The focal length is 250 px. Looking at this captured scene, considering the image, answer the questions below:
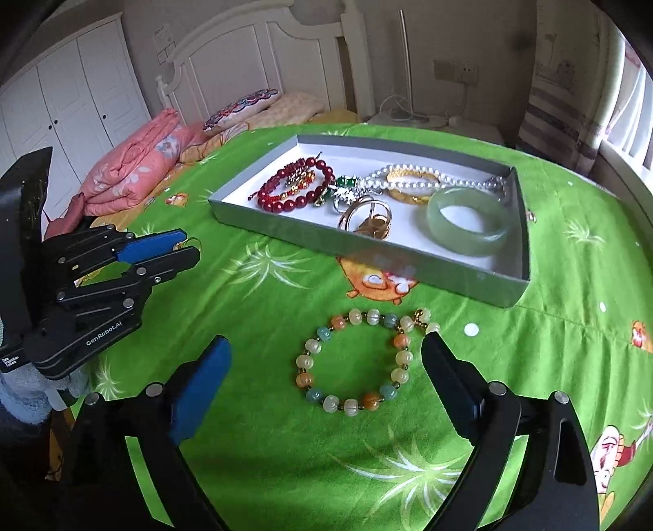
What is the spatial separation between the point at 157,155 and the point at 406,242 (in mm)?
1183

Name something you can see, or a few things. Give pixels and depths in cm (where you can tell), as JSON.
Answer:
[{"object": "pastel bead bracelet", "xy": [351, 404]}, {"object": "pink quilt", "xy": [131, 180], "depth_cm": 76.7}, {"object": "tray", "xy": [408, 266], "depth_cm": 16.6}]

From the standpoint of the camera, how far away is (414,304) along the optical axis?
0.537ft

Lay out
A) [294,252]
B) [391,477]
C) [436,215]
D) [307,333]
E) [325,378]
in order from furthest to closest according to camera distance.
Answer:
[294,252]
[436,215]
[307,333]
[325,378]
[391,477]

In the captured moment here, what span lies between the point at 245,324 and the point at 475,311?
16.4 centimetres

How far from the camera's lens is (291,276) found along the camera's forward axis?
0.649 feet

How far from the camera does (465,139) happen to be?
1.058 feet

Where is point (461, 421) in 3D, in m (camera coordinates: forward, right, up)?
(0.066, 0.046, -0.052)

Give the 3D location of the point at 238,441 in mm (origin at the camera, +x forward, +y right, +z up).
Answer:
(120, -55, -104)

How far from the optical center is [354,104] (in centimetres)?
93.7

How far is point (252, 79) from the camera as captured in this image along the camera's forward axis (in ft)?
3.249

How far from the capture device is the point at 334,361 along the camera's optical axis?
14.8 cm

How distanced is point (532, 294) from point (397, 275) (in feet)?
0.368

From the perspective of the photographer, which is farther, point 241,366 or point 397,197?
point 397,197

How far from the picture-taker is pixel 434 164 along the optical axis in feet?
0.852

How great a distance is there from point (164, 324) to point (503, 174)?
378mm

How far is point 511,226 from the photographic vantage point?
6.57 inches

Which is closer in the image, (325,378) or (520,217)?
(325,378)
